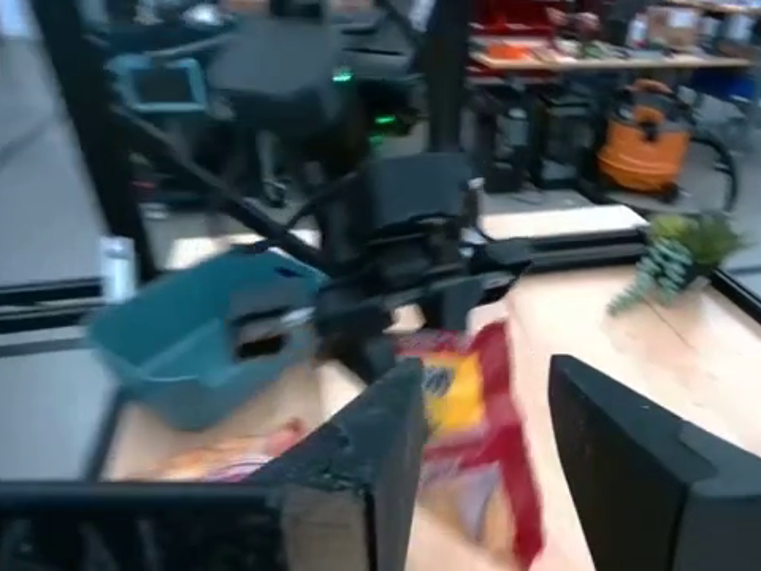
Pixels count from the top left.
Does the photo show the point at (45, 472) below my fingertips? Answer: Yes.
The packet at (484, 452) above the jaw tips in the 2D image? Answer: No.
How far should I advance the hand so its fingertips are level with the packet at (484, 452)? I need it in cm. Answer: Around 9.0 centimeters forward.
